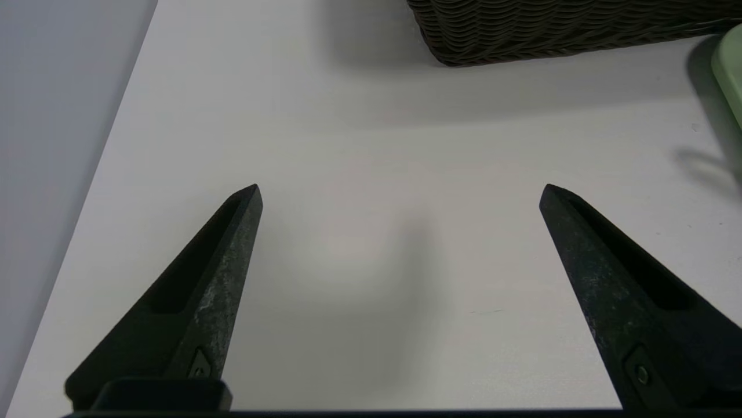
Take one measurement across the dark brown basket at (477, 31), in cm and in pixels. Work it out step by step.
Physical size ≈ 19.1 cm
Edges: (422, 33), (716, 33)
Size in the image = 716 - 422 = 294 px
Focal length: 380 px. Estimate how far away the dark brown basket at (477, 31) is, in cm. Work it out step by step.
Distance from the camera = focal length · physical size / size in the image = 380 · 19.1 / 294 = 24.7 cm
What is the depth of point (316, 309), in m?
0.213
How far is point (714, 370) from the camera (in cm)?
6.1
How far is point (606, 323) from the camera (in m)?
0.085
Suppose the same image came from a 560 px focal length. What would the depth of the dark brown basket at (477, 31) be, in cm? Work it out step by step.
Distance from the camera = focal length · physical size / size in the image = 560 · 19.1 / 294 = 36.4 cm
